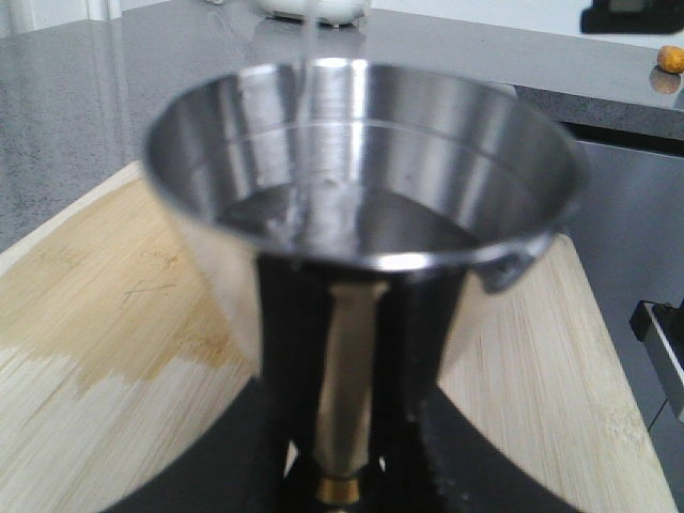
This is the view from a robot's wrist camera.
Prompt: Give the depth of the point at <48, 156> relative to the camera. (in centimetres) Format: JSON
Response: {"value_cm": 37.8}

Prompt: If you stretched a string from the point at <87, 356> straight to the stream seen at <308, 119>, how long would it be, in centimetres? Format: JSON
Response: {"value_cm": 14.3}

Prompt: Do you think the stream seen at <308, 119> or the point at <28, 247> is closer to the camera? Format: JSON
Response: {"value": "stream seen at <308, 119>"}

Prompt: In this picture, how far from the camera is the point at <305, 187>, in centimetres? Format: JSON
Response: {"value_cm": 11.6}

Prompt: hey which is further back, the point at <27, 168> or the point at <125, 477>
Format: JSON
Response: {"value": "point at <27, 168>"}

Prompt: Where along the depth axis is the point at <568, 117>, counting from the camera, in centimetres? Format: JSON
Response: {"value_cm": 74.0}

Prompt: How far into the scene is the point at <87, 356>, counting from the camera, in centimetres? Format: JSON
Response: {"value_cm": 20.0}

